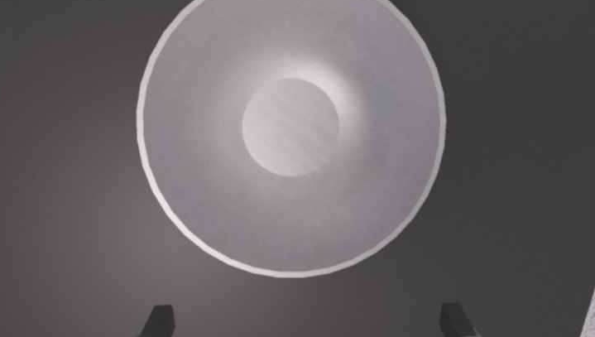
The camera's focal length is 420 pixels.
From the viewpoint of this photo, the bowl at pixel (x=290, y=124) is 275 mm away.
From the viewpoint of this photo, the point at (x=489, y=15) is 277 mm away.
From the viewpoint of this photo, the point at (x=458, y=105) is 283 mm away.
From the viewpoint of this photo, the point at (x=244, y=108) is 272 mm away.
